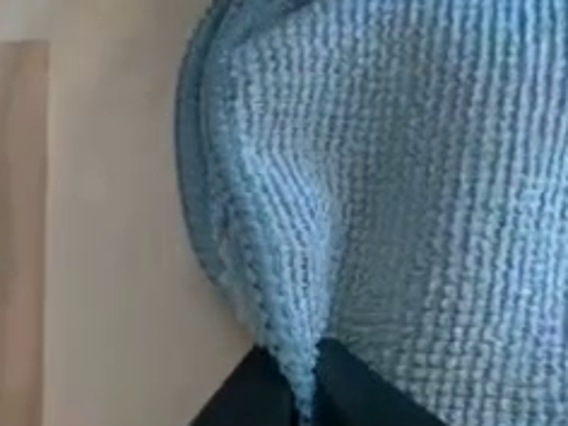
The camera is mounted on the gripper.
[request] How far are point (275, 268) and point (345, 191) from each other? Answer in m.
[reply] 0.018 meters
[request] In the actual world, point (56, 34) is how far from point (482, 135)? Answer in m.
[reply] 0.065 meters
[request] I'd like the distance from the camera to point (6, 270). Answer in m.
[reply] 0.107 meters
